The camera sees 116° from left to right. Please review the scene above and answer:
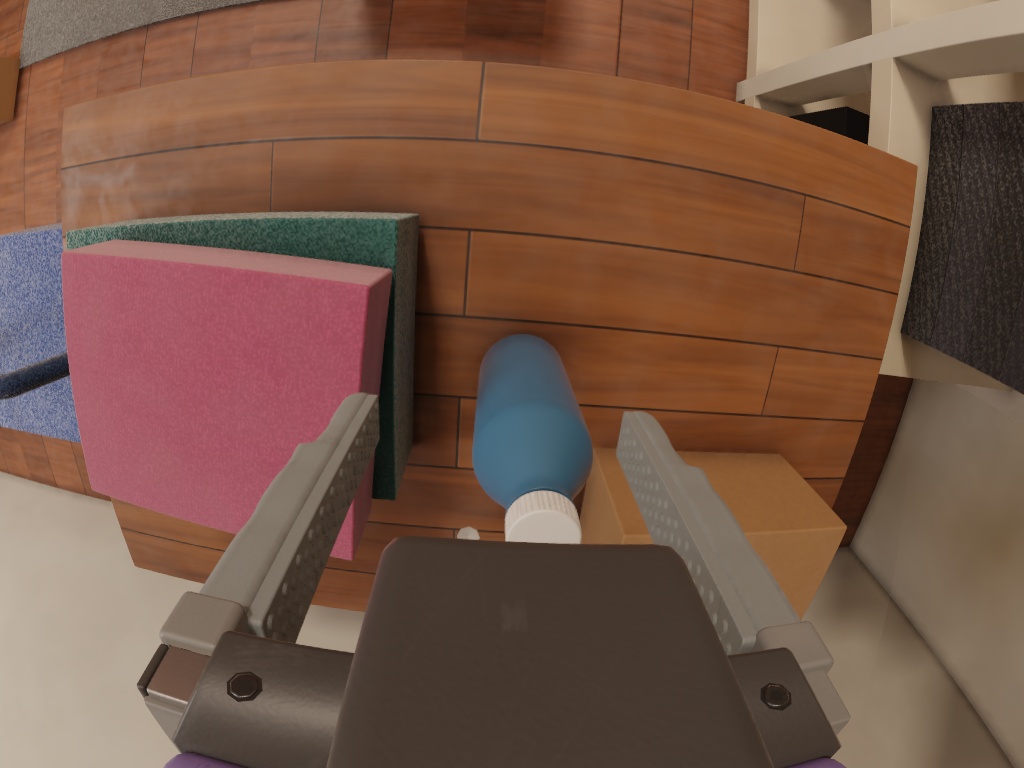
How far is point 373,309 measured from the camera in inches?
10.36

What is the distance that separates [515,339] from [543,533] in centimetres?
20.4

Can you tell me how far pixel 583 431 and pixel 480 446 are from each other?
5.7cm

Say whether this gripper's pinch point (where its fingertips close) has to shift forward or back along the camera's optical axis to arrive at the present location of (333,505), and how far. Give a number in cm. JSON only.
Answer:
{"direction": "back", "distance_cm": 5.5}

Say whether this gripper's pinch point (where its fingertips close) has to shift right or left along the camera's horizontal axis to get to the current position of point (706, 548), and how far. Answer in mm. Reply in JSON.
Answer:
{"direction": "right", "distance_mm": 45}

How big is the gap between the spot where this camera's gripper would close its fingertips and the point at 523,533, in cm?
7.1

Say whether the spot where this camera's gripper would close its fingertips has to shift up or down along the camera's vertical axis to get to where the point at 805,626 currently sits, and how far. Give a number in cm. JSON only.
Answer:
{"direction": "down", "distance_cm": 3.0}

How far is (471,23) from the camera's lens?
35.99 inches

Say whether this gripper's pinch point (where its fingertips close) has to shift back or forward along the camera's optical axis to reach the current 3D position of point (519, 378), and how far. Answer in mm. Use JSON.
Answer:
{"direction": "forward", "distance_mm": 144}

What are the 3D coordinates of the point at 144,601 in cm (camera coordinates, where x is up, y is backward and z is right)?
(-56.9, -100.0, -96.2)

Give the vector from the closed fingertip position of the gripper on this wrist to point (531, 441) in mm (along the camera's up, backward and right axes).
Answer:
(-15, -89, 14)

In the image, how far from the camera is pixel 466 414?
435 mm

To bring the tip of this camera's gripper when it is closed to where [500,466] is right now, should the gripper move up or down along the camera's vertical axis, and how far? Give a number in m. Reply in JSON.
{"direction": "down", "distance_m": 0.028}

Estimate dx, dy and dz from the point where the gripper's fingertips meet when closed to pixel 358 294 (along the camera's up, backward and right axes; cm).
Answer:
(5.9, -7.8, -7.4)

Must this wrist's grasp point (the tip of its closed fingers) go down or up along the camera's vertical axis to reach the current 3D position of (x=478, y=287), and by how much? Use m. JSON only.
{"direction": "up", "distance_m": 0.090}

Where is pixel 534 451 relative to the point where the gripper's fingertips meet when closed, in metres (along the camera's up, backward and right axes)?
(-0.020, -0.085, 0.015)

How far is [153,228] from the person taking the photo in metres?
0.281

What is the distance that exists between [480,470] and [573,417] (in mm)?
59

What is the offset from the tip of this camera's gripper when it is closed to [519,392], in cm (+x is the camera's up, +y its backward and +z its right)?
(0.9, -12.3, 0.8)

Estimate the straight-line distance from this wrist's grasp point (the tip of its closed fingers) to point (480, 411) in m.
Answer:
0.141
